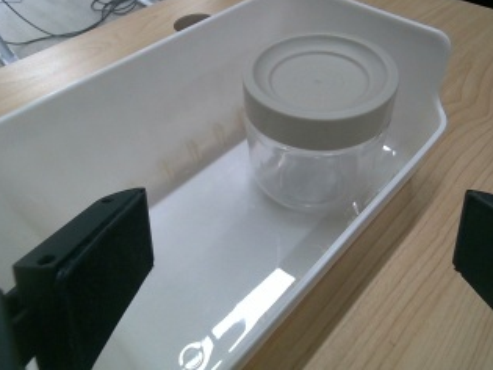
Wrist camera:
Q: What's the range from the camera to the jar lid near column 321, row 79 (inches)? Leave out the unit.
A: 7.0
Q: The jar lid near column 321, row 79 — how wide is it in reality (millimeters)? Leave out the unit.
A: 71
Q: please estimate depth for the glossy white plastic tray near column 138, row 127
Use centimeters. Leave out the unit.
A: 20.8
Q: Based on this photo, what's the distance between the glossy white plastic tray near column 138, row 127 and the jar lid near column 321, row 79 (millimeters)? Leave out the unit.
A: 114
